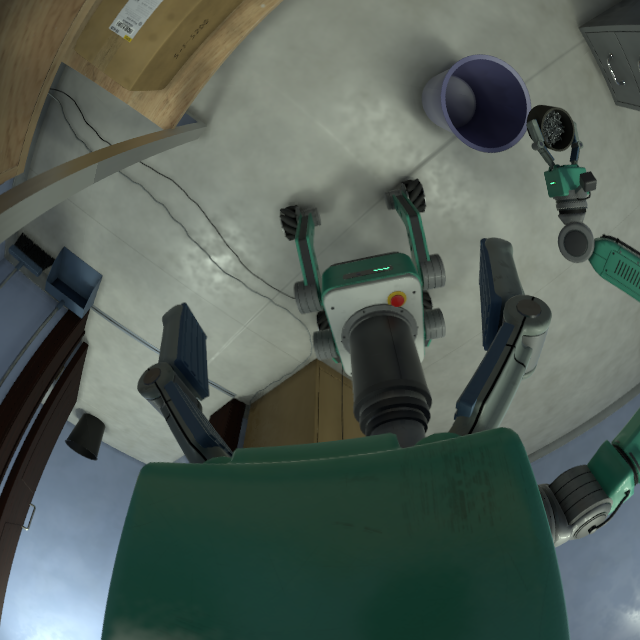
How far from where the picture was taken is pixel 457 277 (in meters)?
1.115

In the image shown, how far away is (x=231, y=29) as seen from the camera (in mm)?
446

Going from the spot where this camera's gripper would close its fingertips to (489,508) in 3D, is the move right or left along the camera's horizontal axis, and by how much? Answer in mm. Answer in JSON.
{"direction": "right", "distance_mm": 18}

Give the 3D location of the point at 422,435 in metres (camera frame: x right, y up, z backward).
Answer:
(0.185, -0.208, -0.506)

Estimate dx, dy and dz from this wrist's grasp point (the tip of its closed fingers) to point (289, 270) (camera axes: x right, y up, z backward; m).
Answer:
(-0.117, 0.170, -0.990)

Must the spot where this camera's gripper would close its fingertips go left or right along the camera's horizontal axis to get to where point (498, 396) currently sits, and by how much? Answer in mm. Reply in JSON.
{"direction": "right", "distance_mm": 38}

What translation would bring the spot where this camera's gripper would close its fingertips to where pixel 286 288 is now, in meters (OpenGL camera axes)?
(-0.133, 0.108, -1.041)

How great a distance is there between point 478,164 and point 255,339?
3.709 feet

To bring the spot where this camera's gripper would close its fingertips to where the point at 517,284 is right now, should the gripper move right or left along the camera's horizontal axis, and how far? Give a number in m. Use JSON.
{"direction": "right", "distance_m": 0.059}

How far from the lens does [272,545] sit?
0.035 meters

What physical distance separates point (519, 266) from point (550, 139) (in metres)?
0.787

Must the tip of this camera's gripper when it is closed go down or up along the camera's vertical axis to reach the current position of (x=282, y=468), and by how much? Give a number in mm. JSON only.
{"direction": "down", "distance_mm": 36}

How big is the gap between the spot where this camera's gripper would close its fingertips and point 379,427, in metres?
0.464

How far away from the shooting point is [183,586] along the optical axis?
0.030m

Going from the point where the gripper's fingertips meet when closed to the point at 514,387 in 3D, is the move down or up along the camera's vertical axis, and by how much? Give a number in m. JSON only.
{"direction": "down", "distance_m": 0.029}

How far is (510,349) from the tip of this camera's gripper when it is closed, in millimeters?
77

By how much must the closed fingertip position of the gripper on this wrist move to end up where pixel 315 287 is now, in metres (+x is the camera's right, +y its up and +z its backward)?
(-0.016, 0.070, -0.651)

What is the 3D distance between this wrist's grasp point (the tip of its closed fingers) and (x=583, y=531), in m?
0.530

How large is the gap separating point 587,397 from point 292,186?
257.8 cm

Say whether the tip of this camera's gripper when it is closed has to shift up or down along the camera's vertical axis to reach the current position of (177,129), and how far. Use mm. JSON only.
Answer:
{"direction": "up", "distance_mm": 472}
